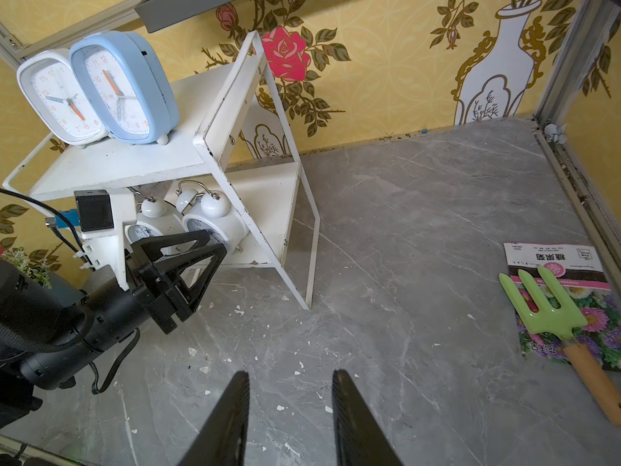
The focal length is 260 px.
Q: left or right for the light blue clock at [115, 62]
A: Left.
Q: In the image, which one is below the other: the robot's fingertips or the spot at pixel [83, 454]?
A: The spot at pixel [83, 454].
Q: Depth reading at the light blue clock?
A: 24.6 cm.
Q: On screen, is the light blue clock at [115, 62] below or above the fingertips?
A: Above.
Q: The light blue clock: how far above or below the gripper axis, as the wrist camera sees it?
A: Up: 11.3 cm.
